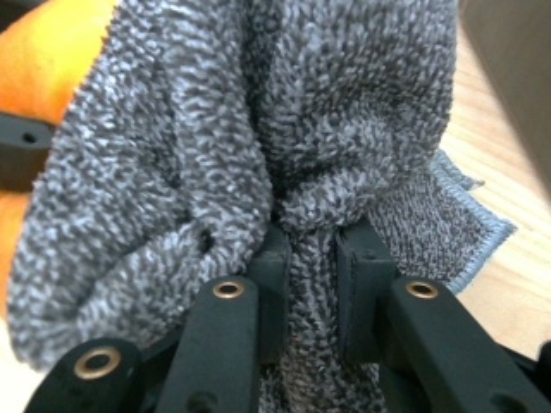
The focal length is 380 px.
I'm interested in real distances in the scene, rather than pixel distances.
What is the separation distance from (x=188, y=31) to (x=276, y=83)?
1.8cm

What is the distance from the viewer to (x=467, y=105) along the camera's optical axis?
0.224m

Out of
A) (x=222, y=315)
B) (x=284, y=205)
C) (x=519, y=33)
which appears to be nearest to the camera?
(x=222, y=315)

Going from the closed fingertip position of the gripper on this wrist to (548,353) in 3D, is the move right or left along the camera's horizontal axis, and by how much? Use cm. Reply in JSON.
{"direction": "right", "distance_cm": 3.5}

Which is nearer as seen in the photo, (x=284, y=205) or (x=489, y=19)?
(x=284, y=205)

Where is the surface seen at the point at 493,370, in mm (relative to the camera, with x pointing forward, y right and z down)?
(50, 29, 22)

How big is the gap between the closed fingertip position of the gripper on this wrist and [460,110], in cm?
16.3

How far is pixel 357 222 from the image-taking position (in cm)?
8.7

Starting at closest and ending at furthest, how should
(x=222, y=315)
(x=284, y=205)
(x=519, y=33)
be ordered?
(x=222, y=315), (x=284, y=205), (x=519, y=33)

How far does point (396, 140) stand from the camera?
3.38 inches

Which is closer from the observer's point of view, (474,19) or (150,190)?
(150,190)

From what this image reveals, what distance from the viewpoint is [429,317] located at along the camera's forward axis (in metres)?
0.062

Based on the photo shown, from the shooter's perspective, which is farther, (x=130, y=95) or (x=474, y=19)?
(x=474, y=19)

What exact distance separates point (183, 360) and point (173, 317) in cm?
2.7

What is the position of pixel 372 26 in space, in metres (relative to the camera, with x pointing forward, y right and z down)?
(0.069, 0.018, -0.033)

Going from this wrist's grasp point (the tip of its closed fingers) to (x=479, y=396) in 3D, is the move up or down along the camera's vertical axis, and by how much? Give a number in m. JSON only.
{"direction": "down", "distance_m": 0.017}

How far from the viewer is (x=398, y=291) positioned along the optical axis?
0.225 feet

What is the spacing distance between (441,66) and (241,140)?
0.045 meters

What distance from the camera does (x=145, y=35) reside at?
69mm

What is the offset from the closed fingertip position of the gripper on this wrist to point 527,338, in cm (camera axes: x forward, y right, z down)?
(5.4, 10.4, 5.2)

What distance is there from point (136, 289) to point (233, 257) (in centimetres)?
2.0

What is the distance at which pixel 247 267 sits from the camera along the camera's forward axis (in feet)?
0.253

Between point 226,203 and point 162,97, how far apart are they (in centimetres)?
2.4

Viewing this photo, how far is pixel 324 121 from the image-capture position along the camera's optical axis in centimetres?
7.6

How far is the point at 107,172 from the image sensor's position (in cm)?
7.3

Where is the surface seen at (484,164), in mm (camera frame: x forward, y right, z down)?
(206, 115, -23)

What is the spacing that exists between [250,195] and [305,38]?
32mm
